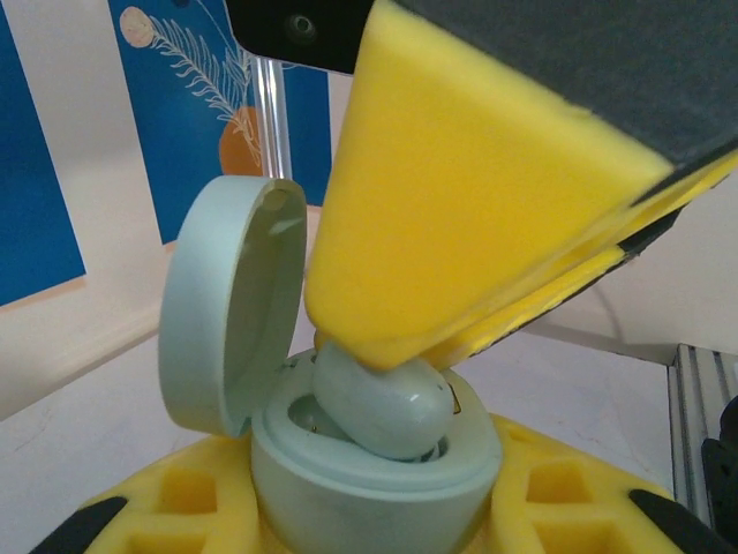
Distance of the spot at pixel 529,349 from camera < 100cm? Reply YES or NO.

YES

Is the open charging case at 369,492 less than 13cm from the camera? Reply YES or NO.

YES

What is the depth value of the spot at pixel 640,369? (Unit: cm) Reply in plain English.

It's 61.0cm away.

Is the spot at pixel 90,46 further away from the camera than the spot at pixel 167,197? Reply YES or NO.

NO

